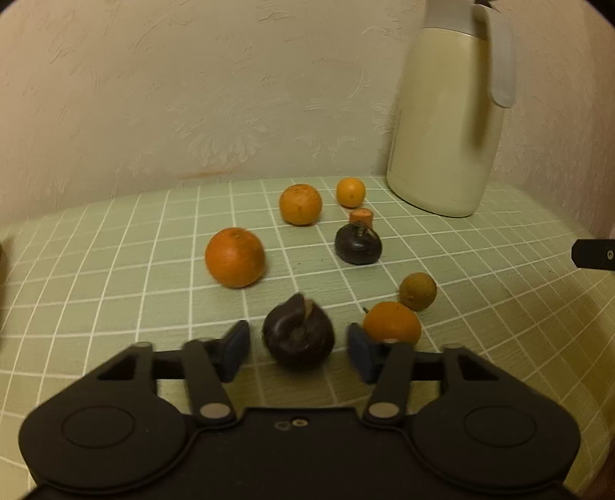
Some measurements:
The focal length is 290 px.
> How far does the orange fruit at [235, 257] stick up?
0.035 m
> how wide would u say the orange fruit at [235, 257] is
0.040 m
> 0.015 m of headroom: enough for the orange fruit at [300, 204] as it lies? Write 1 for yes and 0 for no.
0
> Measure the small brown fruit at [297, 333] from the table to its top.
0.033 m
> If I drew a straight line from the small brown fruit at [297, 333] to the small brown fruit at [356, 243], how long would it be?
0.101 m
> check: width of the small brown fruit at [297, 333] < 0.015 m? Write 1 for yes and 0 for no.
0
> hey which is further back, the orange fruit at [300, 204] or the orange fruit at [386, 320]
The orange fruit at [300, 204]
